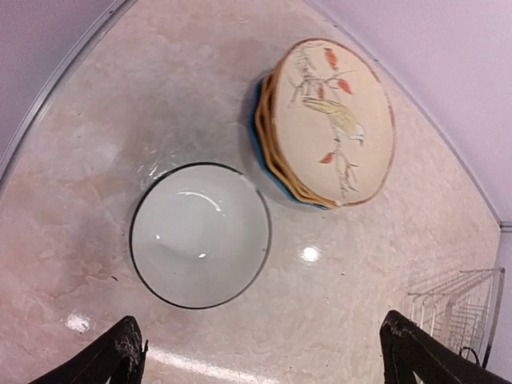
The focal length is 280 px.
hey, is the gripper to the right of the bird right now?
No.
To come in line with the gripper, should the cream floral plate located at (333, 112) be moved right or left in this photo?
Left.
